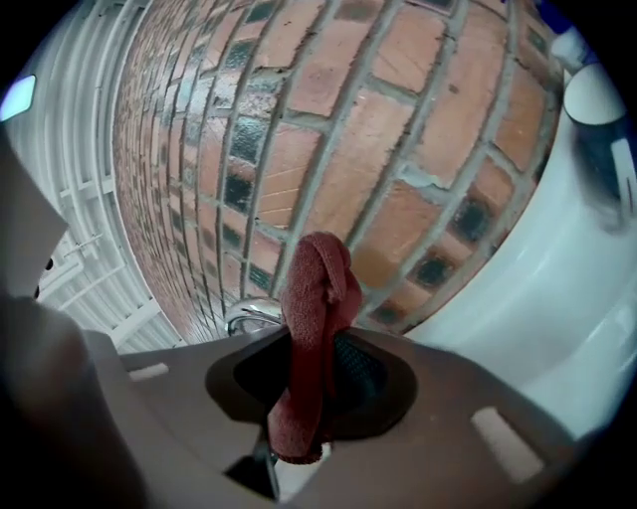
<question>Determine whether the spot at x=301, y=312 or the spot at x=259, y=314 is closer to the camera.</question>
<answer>the spot at x=301, y=312</answer>
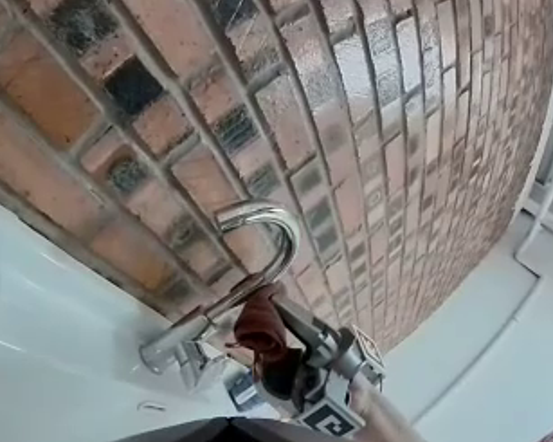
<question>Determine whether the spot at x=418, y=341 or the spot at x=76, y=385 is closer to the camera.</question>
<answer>the spot at x=76, y=385</answer>
